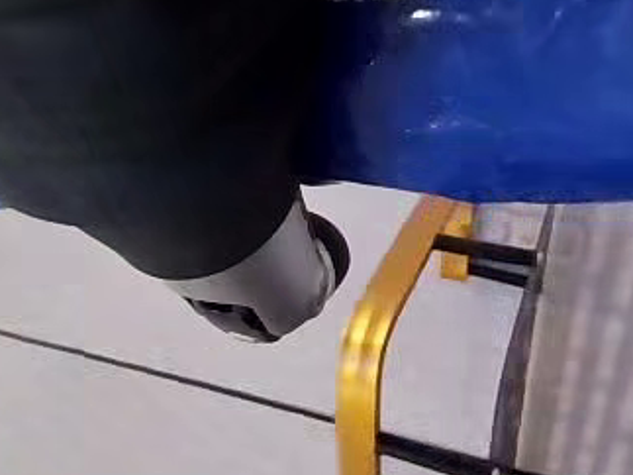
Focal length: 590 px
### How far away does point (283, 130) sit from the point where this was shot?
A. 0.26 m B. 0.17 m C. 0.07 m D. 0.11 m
C.

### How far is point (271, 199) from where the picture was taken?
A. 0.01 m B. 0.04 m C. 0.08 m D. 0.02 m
C.

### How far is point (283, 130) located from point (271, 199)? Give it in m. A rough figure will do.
0.01 m

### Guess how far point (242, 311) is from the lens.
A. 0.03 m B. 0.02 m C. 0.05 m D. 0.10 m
D.

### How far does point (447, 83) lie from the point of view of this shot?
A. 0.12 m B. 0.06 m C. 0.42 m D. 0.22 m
B.

